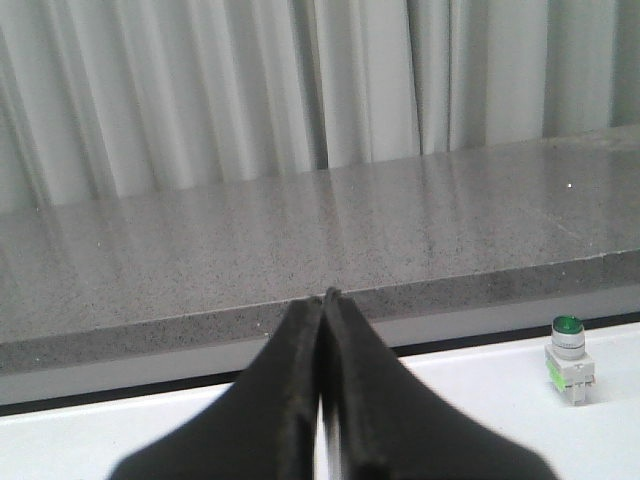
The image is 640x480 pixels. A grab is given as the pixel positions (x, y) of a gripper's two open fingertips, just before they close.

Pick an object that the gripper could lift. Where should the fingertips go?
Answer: [[541, 351], [590, 345]]

